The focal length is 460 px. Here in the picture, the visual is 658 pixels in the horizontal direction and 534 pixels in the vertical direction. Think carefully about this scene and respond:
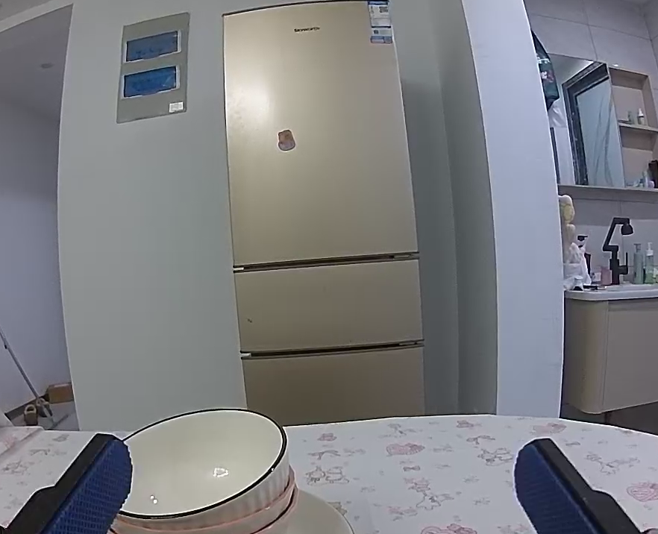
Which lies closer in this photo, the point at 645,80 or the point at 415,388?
the point at 415,388

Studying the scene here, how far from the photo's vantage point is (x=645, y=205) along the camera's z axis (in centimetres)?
172.8

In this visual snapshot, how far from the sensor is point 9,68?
224.7cm

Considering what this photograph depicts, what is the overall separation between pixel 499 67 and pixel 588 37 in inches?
37.33

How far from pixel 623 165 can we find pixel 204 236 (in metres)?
1.832

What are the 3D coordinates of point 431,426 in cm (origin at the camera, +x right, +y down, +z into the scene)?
(13.8, 21.1, 57.2)

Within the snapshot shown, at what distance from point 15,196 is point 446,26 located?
3.178 m

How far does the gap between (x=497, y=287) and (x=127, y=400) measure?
1537 millimetres

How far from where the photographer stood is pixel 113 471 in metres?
0.088

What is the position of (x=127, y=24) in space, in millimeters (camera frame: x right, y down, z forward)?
(-921, -1150, 1769)

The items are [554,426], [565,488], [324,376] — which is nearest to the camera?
[565,488]

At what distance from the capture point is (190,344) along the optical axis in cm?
177.0

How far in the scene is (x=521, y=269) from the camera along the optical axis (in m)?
1.324

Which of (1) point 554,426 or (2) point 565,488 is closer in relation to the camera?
(2) point 565,488

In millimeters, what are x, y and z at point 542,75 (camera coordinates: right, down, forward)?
(747, -686, 1390)

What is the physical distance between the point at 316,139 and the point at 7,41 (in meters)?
2.151

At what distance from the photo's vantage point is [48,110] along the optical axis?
3074 mm

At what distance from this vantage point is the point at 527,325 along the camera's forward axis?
132.4 cm

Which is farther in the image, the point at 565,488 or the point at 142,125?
the point at 142,125

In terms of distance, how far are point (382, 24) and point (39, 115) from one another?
10.725ft

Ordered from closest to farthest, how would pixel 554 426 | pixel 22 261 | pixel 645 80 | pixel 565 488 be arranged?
pixel 565 488 < pixel 554 426 < pixel 645 80 < pixel 22 261

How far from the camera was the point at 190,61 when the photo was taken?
176.6 centimetres

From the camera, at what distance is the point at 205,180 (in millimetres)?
1766
